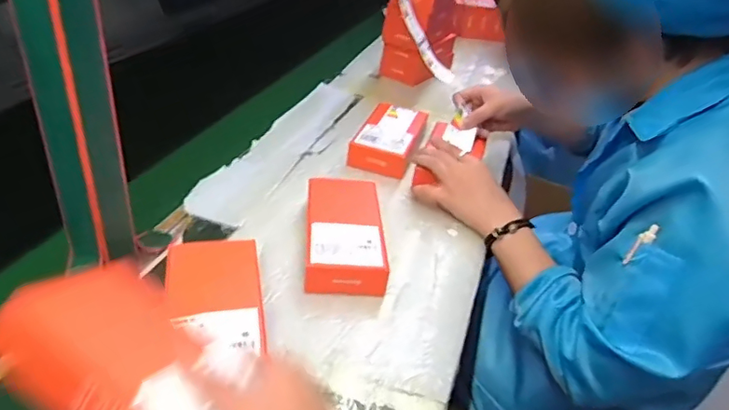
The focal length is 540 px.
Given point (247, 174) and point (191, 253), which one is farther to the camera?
point (247, 174)

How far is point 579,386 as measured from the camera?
23.98 inches

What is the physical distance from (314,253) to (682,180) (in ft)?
1.25

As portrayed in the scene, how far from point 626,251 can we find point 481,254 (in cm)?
19.3

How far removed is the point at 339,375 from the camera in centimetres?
52.7

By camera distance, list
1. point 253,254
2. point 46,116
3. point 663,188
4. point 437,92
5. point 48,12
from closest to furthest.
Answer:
point 48,12 < point 46,116 < point 663,188 < point 253,254 < point 437,92

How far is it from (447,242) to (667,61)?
0.34 m

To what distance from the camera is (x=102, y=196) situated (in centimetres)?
50.5

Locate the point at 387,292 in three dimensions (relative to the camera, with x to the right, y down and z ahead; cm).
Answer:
(2.7, 10.4, 64.1)

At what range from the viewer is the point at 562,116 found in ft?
3.21

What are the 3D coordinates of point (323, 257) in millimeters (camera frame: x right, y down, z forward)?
(-47, 59, 603)

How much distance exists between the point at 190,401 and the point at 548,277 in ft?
1.54

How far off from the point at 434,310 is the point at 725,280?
0.29 meters

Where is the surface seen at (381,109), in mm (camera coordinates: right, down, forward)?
(32, -177, 998)

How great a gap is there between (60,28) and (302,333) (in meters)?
0.35

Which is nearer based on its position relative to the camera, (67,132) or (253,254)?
(67,132)

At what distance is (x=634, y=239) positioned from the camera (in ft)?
1.86

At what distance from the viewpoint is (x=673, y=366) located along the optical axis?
52.2cm

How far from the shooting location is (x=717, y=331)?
0.51m

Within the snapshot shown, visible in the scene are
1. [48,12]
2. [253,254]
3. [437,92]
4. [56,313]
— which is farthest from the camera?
[437,92]

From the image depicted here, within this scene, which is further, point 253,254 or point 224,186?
point 224,186

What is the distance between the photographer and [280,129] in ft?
3.10

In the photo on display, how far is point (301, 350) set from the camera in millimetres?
546
